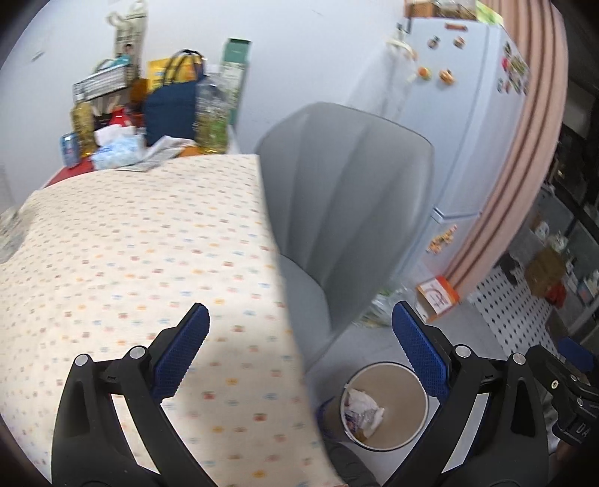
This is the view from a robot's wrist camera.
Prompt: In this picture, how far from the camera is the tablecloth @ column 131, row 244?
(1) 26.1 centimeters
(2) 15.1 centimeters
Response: 1

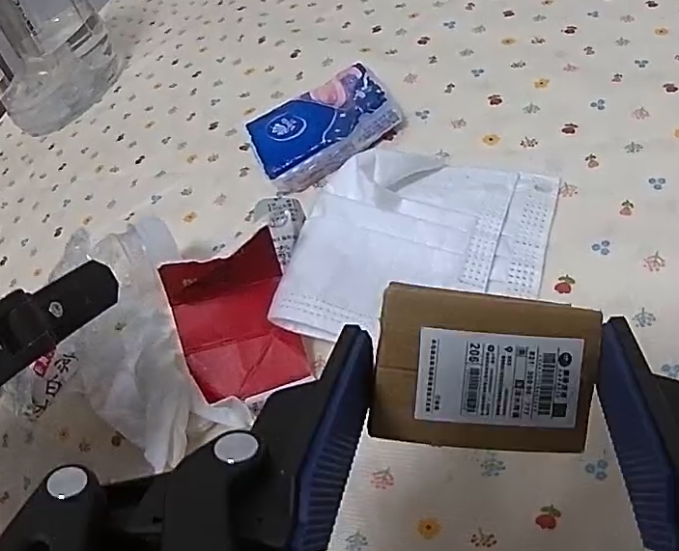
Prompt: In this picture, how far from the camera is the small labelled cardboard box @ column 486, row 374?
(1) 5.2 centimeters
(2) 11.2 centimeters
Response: 2

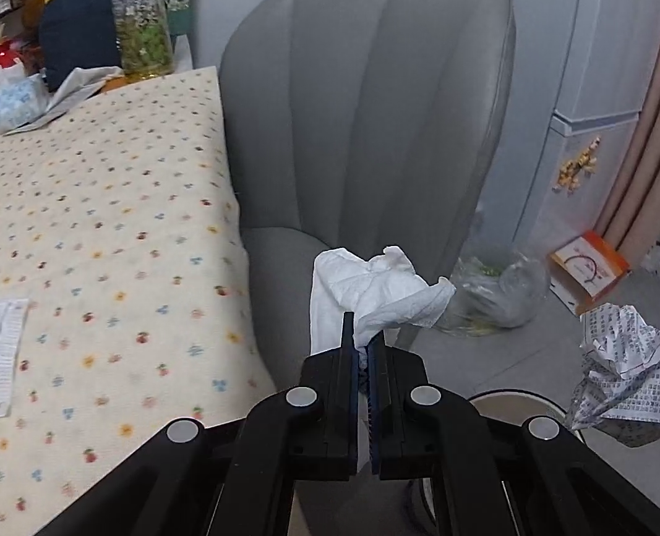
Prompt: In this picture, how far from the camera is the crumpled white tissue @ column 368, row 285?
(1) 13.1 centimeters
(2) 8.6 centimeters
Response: 1

